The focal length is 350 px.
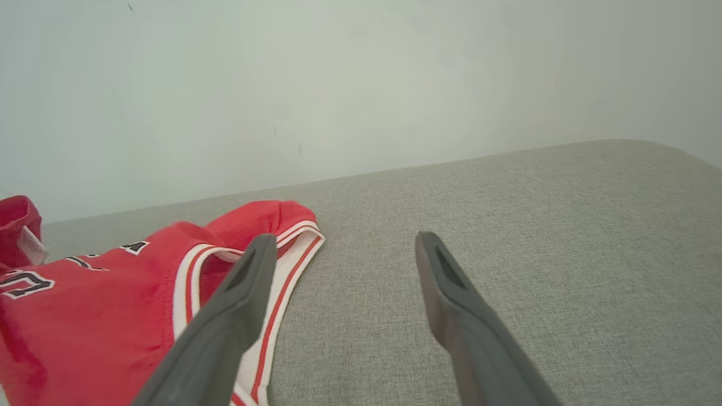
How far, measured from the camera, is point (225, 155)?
60.0cm

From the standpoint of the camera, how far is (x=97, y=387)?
0.153 meters

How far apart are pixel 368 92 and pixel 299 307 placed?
1.317 ft

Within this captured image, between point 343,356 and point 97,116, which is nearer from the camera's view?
point 343,356

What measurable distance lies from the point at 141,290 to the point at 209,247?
0.047m

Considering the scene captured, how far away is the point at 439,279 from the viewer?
0.092 meters

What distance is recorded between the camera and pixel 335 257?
275mm

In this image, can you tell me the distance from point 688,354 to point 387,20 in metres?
0.496

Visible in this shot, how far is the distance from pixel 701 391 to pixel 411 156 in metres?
0.475

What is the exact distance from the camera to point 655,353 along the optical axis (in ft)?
0.551

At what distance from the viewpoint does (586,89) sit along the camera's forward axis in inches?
21.07

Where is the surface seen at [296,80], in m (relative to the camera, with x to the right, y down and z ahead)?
(-0.096, -0.185, 0.549)

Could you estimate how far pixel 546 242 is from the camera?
25.5cm

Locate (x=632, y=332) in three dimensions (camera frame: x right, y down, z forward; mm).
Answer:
(147, 70, 181)

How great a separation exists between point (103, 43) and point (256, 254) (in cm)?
61.9

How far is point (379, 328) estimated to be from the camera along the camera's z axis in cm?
20.9

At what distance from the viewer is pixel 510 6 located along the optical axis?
19.60 inches

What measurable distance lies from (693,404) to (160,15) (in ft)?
2.227

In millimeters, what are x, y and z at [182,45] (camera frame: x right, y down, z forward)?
(-264, -232, 534)

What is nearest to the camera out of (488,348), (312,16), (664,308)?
(488,348)

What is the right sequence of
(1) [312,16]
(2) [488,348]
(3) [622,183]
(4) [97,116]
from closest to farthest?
(2) [488,348] → (3) [622,183] → (1) [312,16] → (4) [97,116]

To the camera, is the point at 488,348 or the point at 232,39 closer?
the point at 488,348

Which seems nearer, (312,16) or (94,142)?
(312,16)
